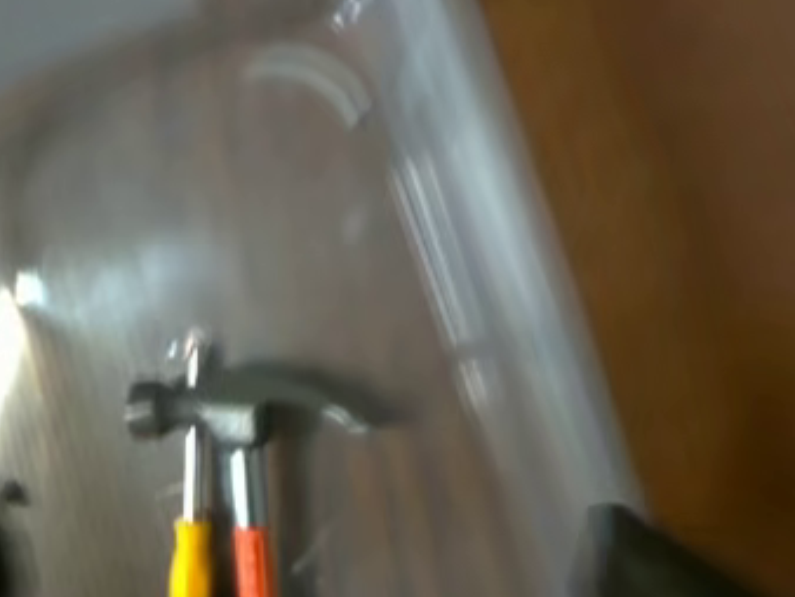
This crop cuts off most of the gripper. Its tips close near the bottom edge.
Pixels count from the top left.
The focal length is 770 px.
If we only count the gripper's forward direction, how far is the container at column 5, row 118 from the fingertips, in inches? 6
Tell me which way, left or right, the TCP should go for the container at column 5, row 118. left
